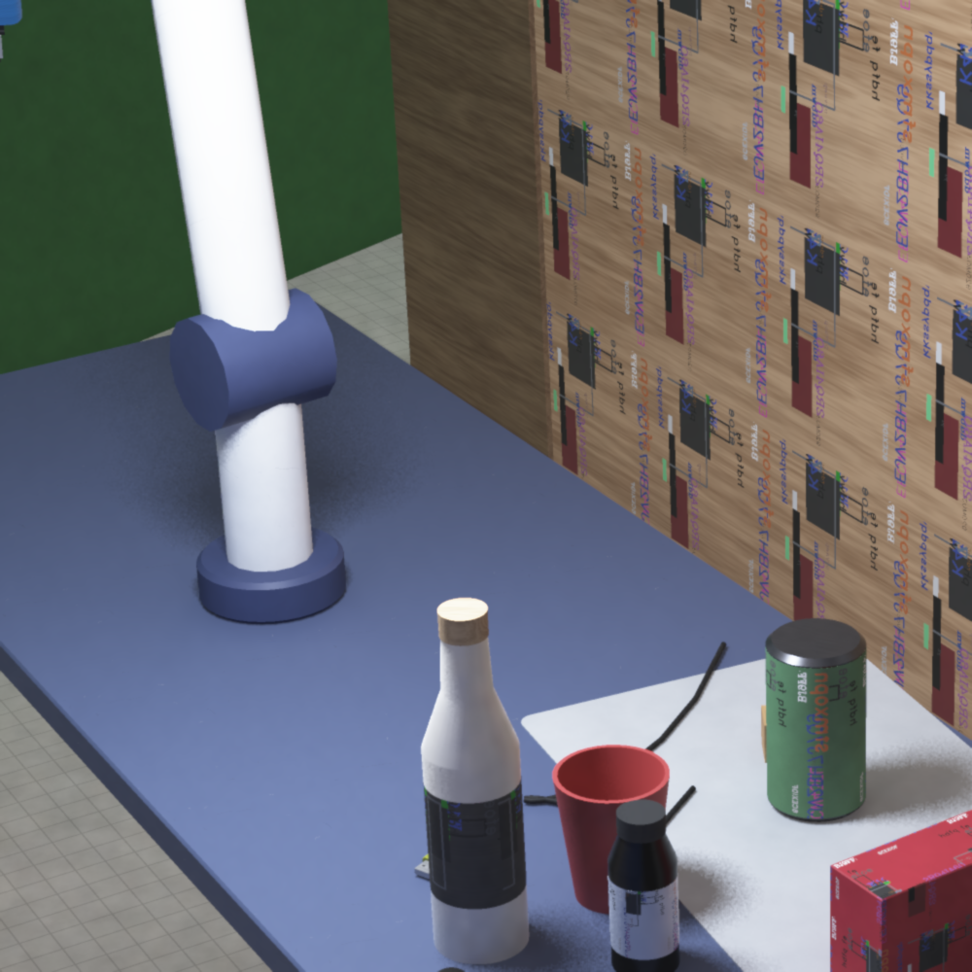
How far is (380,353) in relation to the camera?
283.5 centimetres

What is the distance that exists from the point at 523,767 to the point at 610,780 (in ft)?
0.53

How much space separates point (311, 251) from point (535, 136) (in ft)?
3.66

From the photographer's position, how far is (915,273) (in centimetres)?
251.6

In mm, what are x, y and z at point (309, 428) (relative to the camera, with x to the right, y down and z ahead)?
(-155, -51, 2681)

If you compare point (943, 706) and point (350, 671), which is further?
point (943, 706)

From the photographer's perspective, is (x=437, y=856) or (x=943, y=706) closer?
(x=437, y=856)

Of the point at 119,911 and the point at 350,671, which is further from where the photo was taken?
the point at 119,911

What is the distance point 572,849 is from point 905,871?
0.731 feet

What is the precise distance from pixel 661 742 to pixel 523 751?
0.10 metres

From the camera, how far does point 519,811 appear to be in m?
1.87

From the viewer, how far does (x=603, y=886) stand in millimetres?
1928

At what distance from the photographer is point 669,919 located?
1.86 metres

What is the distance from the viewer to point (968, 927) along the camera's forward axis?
1842mm

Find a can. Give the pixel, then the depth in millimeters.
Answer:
(815, 719), 1991 millimeters

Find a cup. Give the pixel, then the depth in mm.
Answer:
[596, 806], 1895 mm

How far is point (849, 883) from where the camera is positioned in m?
1.82

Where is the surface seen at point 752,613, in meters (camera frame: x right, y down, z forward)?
(0.202, 0.097, 2.312)

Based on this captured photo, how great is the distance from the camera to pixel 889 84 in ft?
8.14
